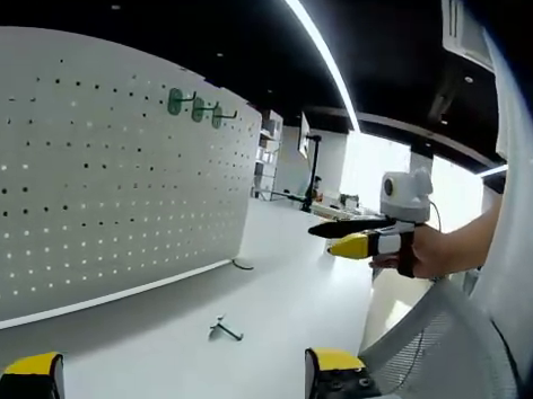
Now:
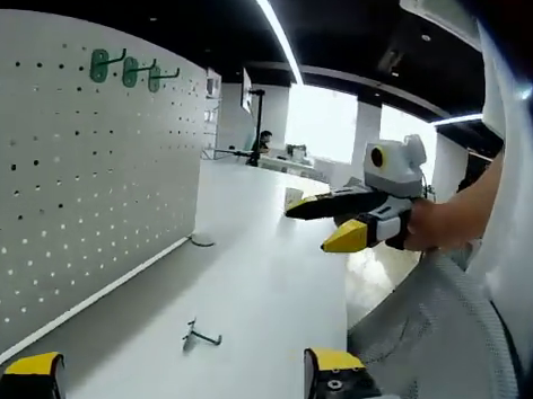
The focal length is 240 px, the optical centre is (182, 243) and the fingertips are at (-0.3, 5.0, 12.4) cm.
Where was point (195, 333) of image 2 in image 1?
[221, 326]
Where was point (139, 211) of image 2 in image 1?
[184, 226]
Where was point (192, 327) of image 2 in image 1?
[220, 321]
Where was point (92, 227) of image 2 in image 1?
[140, 228]
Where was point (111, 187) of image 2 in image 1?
[162, 200]
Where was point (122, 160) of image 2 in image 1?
[177, 179]
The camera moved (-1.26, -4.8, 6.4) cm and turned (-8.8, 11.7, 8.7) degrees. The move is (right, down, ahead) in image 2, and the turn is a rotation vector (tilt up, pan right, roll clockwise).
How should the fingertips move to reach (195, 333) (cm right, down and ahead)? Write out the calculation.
Same point in image 1: (221, 326)
Lens distortion: small
Corrected for the turn = (221, 326) rotated by (8.8, -11.7, -8.7) degrees = (180, 283)
Shift in y = 283 - 333 = -50 px
Pixels from centre = 283 - 243 = 40 px
Depth = (focal length · move down - pixels from centre · move ahead) / shift = (240 · (-4.8) - 40 · 6.4) / (-50) = (-1152 - 256) / (-50) = -1408 / (-50) = 28.2 cm
Right of the camera ≈ 1.6 cm
Down from the camera ≈ 11.1 cm
From the fingertips = (right, down, depth) - fingertips = (1.6, 11.1, 28.2) - (-0.3, 5.0, 12.4) = (1.9, 6.1, 15.8) cm
Between the fingers? no
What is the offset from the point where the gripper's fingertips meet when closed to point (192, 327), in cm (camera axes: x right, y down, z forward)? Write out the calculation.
Same point in image 1: (220, 321)
Lens distortion: small
Corrected for the turn = (220, 321) rotated by (8.8, -11.7, -8.7) degrees = (178, 278)
Shift in y = 278 - 327 = -49 px
Pixels from centre = 278 - 243 = 35 px
Depth = (focal length · move down - pixels from centre · move ahead) / shift = (240 · (-4.8) - 35 · 6.4) / (-49) = (-1152 - 224) / (-49) = -1376 / (-49) = 28.1 cm
Right of the camera ≈ 1.2 cm
Down from the camera ≈ 10.2 cm
From the fingertips = (right, down, depth) - fingertips = (1.2, 10.2, 28.1) - (-0.3, 5.0, 12.4) = (1.5, 5.2, 15.7) cm
Between the fingers? no
